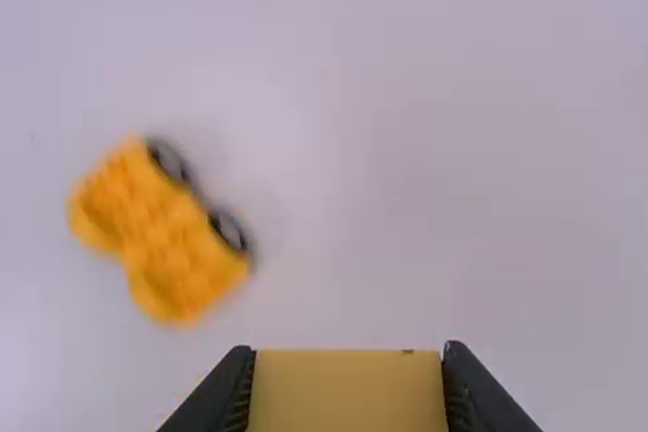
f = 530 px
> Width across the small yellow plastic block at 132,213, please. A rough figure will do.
about 5 centimeters
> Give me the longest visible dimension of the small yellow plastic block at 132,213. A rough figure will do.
about 9 centimeters
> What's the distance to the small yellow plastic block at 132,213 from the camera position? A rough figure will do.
about 27 centimeters
